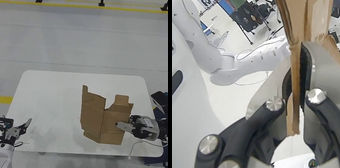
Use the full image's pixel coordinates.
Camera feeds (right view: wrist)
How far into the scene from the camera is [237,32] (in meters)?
4.69

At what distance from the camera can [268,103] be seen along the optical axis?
0.09m

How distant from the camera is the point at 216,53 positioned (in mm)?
552

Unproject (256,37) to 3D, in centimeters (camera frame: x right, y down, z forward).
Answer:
(3.5, -103.4, 392.9)

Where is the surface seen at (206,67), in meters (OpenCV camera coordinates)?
(-0.142, -0.050, 0.562)

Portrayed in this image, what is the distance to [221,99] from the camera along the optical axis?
3131 mm

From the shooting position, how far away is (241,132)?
8.0 cm

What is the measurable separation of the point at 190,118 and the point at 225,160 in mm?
287

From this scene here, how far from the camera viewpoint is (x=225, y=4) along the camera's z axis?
4.01m

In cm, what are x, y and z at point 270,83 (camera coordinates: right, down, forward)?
(0.9, 0.0, 10.2)

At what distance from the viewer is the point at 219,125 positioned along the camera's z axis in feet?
1.43

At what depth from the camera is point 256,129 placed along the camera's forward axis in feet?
0.26

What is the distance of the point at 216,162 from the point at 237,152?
1.0 centimetres

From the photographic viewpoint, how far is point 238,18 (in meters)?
3.77
